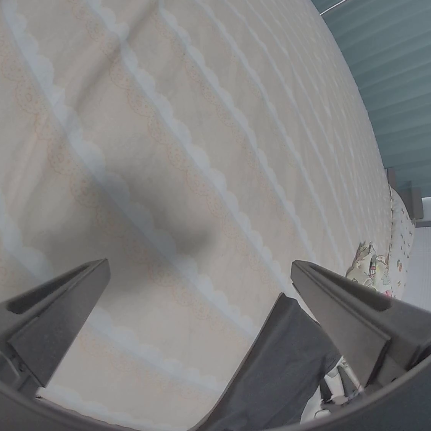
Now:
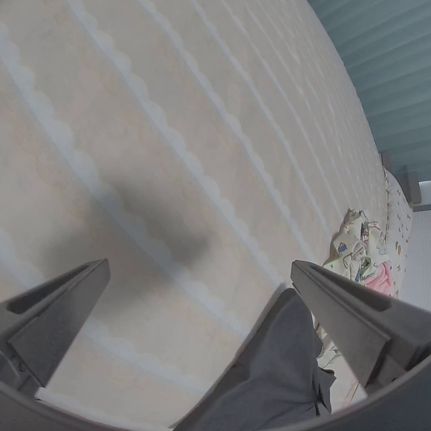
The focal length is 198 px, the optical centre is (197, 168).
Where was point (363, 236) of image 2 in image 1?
[371, 270]
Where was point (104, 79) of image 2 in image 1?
[208, 205]
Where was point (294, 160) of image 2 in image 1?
[325, 220]
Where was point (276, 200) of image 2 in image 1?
[313, 260]
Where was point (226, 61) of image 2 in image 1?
[284, 147]
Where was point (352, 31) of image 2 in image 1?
[364, 52]
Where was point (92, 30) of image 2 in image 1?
[189, 149]
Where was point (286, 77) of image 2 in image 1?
[321, 140]
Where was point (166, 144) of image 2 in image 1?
[252, 247]
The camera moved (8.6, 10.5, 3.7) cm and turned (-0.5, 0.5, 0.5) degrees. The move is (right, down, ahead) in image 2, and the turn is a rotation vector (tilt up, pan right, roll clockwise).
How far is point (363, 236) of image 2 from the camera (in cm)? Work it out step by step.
Same point in image 1: (371, 270)
Lens distortion: too large to triangulate
Depth by eye ≈ 34.0 cm
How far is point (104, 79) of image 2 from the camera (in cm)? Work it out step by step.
Same point in image 1: (208, 205)
Lens distortion: too large to triangulate
Depth by eye ≈ 14.5 cm
